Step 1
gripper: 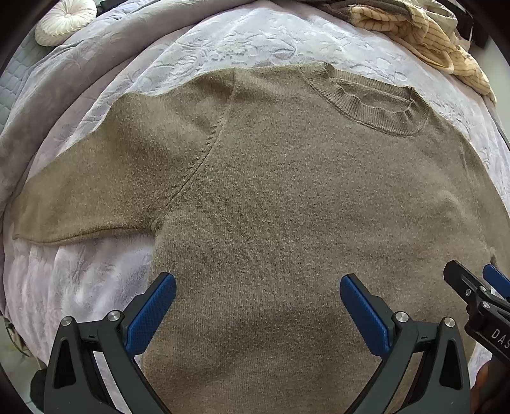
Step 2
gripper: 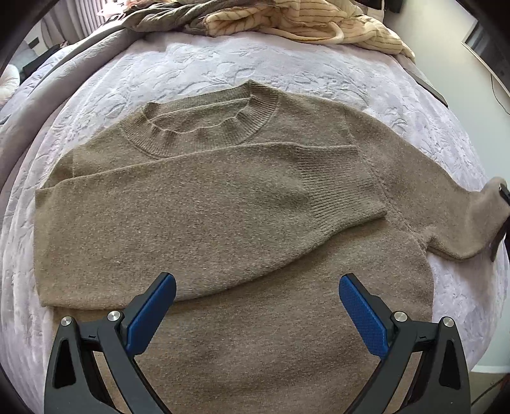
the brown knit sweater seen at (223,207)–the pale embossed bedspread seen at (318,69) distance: 24.8 cm
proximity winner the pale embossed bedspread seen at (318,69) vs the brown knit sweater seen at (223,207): the brown knit sweater
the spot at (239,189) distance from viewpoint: 16.5 cm
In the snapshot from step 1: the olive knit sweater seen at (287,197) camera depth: 15.3 cm
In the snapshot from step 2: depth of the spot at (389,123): 20.8 cm
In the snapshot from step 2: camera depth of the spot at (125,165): 16.6 cm
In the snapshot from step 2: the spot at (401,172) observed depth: 18.1 cm
